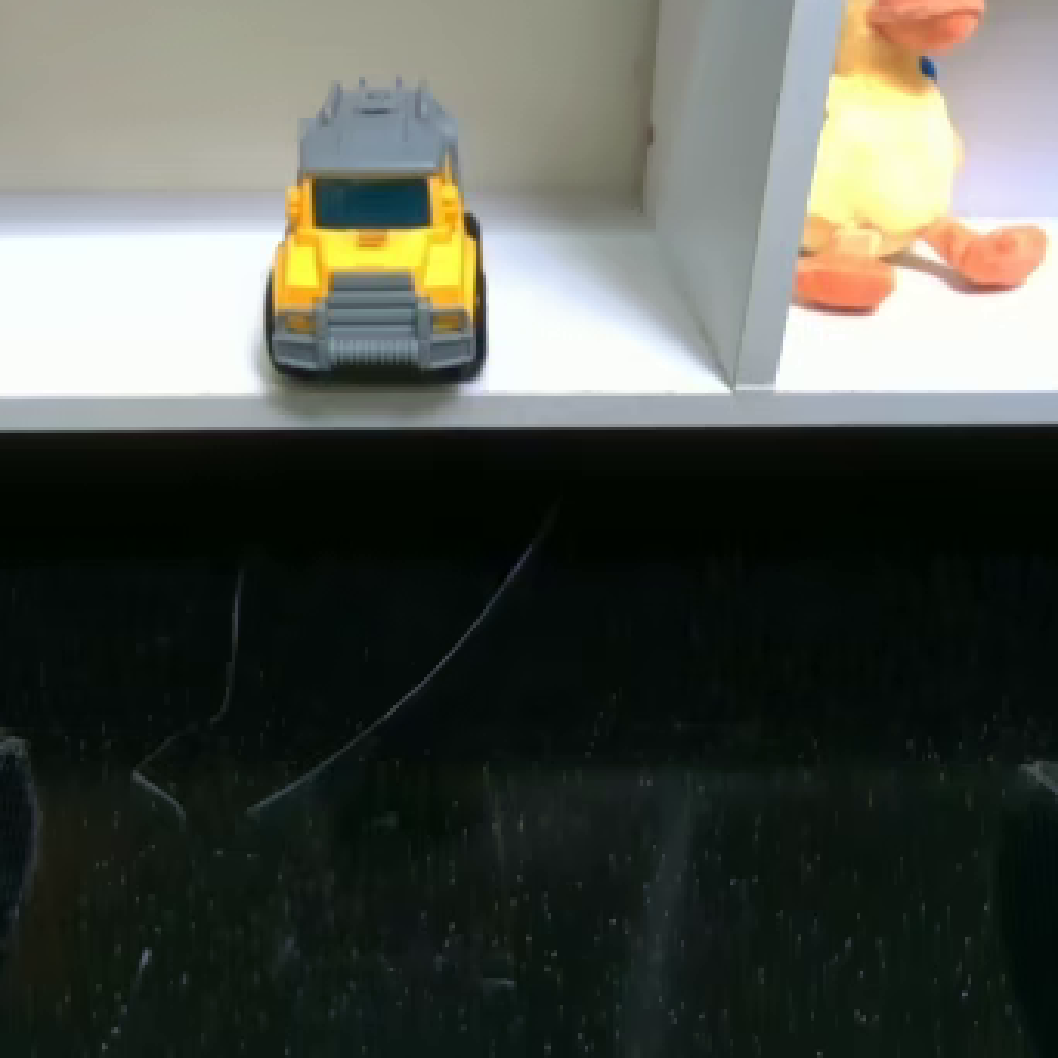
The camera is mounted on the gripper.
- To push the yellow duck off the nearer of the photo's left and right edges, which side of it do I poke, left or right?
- left
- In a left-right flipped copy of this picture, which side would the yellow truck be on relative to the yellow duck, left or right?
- right
